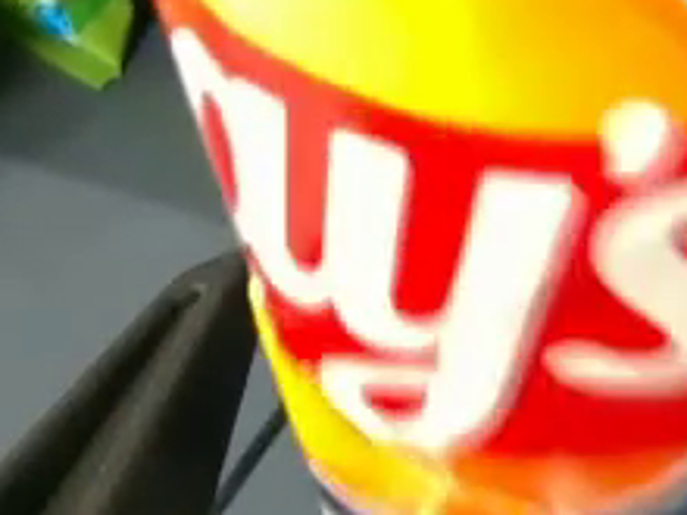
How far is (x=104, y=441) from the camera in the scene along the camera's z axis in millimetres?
97

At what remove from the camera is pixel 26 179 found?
13.30 inches

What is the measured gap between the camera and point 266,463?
9.89 inches

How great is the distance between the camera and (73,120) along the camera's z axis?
0.355 meters

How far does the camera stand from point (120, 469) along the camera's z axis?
92 millimetres

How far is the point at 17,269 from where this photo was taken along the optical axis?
311 mm

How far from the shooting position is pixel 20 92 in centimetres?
36.7
